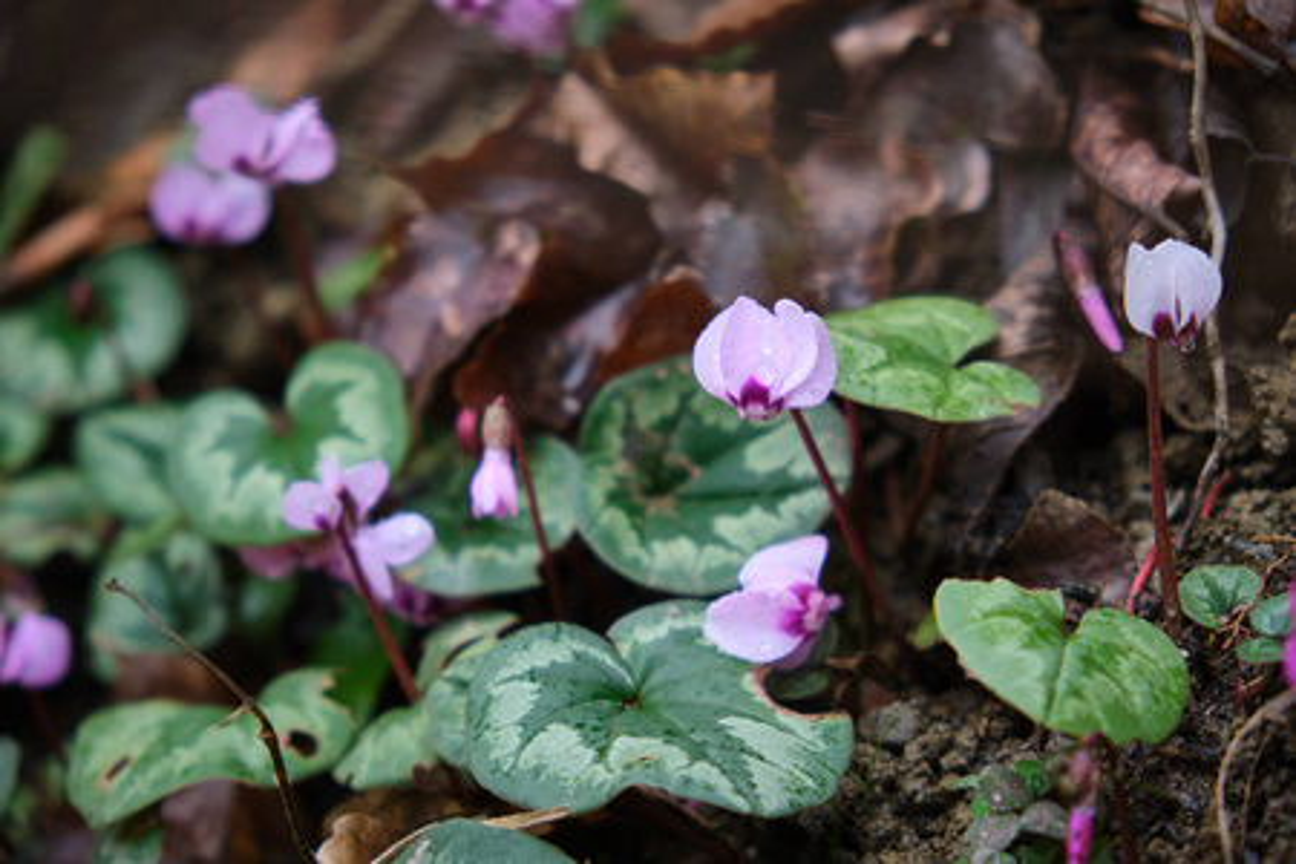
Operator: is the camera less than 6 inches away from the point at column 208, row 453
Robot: No
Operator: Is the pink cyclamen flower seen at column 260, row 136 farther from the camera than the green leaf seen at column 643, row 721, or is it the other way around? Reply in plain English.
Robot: The pink cyclamen flower is the more distant one.
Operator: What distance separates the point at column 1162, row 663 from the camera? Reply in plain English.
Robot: I'd estimate 7.0 inches.
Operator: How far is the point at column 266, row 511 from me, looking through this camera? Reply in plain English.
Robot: 9.5 inches, roughly.
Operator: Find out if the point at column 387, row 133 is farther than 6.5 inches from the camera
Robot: Yes
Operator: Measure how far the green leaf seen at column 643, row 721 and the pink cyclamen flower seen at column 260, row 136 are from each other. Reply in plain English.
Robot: roughly 4.6 inches
